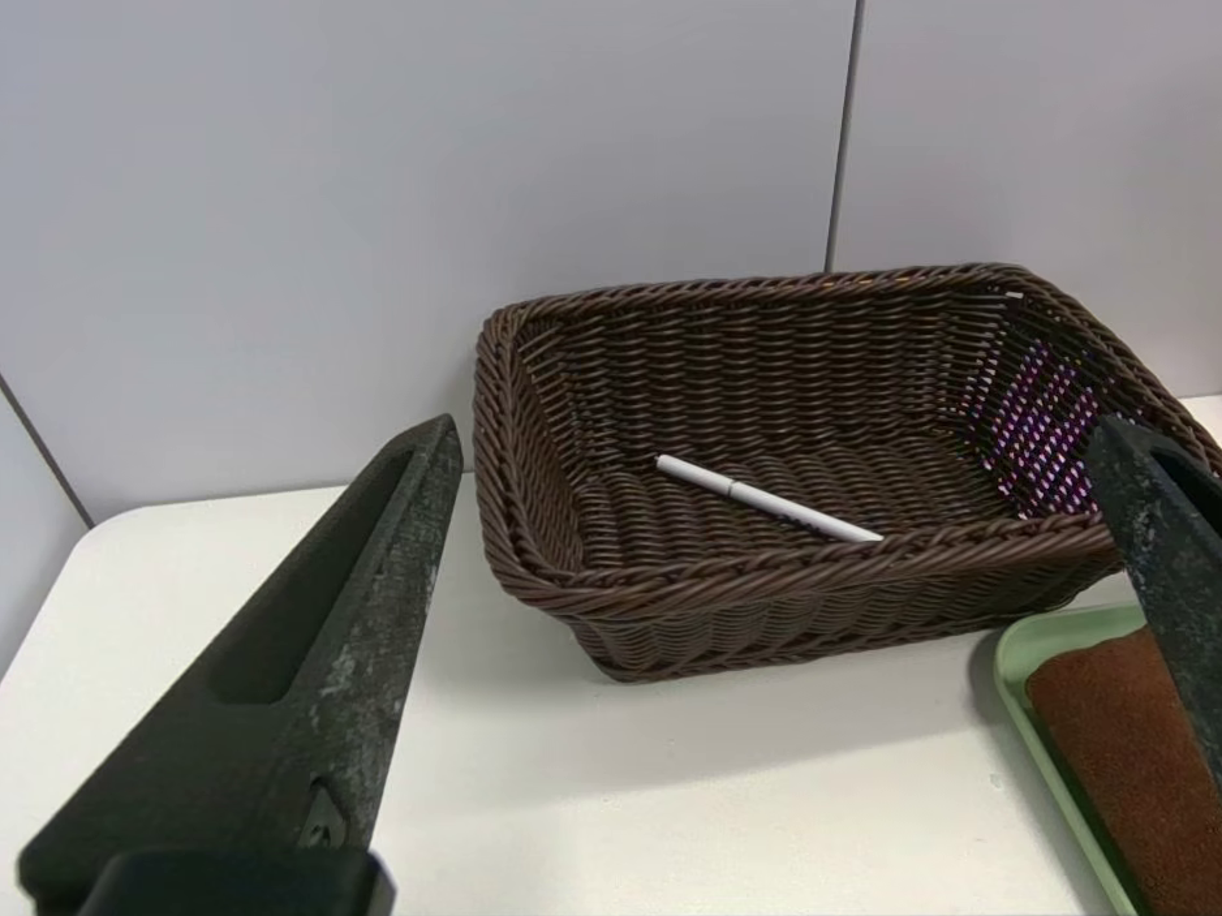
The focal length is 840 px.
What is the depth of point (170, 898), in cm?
5.5
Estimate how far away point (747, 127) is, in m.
0.387
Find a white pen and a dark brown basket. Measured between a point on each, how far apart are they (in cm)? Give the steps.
White pen: at (674, 467), depth ≈ 45.6 cm
Dark brown basket: at (894, 392), depth ≈ 48.1 cm
Difference in the image plane ≈ 13.2 cm
Depth difference = 48.1 - 45.6 = 2.5 cm
Total distance = sqrt(difference in the image plane^2 + depth difference^2) = sqrt(13.2^2 + 2.5^2) = 13.4 cm
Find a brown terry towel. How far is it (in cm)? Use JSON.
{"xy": [1102, 688], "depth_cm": 31.3}
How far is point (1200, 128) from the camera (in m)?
0.432
